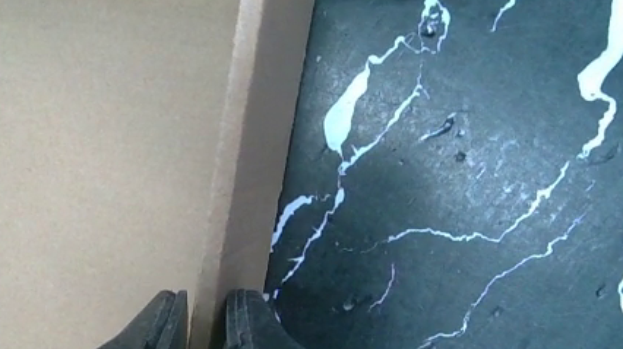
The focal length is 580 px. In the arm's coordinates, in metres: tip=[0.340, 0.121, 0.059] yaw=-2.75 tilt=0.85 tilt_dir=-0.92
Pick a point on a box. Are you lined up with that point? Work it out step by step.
Box: at (35, 76)
Where the gripper would land if lowered vertically: (205, 299)
Gap right in the picture ~ -0.075 m
Gap up in the picture ~ 0.068 m
Picture right, in the arm's axes = (cos(yaw), sin(yaw)) = (cos(-2.75), sin(-2.75)) = (-0.924, -0.382)
Picture up, in the arm's axes = (-sin(yaw), cos(yaw)) = (0.382, -0.924)
Move = gap right * picture right + gap up * picture up = -0.075 * (-0.924, -0.382) + 0.068 * (0.382, -0.924) = (0.095, -0.034) m
Target = tip + move = (0.340, 0.121) + (0.095, -0.034) = (0.435, 0.087) m
Length of the move = sqrt(0.095**2 + (-0.034)**2) = 0.101 m
Lined up (within 0.02 m)? 0.101 >= 0.02, so no
